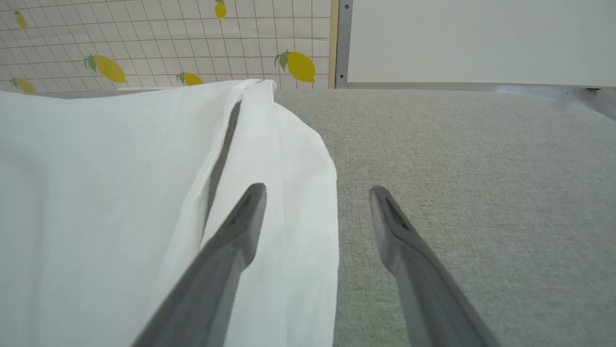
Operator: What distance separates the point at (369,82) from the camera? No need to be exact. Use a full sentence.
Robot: Along the camera's viewing axis, the point at (369,82) is 967 mm out.
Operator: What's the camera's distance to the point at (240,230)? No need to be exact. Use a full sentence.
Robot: Seen from the camera, the point at (240,230) lies at a depth of 84 mm.
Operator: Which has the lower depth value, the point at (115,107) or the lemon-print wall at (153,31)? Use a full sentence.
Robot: Comparing the point at (115,107) and the lemon-print wall at (153,31), the smaller distance from the camera belongs to the point at (115,107).
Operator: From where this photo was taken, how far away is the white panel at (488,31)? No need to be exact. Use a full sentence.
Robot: In this image, the depth of the white panel at (488,31) is roughly 825 mm.
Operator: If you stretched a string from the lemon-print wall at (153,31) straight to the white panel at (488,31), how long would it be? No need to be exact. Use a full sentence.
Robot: A straight line from the lemon-print wall at (153,31) to the white panel at (488,31) would be 1028 mm long.
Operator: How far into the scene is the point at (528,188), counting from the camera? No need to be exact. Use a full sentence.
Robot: The estimated depth of the point at (528,188) from the camera is 165 mm.
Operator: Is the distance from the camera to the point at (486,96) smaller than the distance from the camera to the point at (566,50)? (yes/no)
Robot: yes
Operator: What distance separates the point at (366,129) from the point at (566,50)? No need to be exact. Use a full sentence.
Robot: The distance of the point at (366,129) from the point at (566,50) is about 1124 mm.
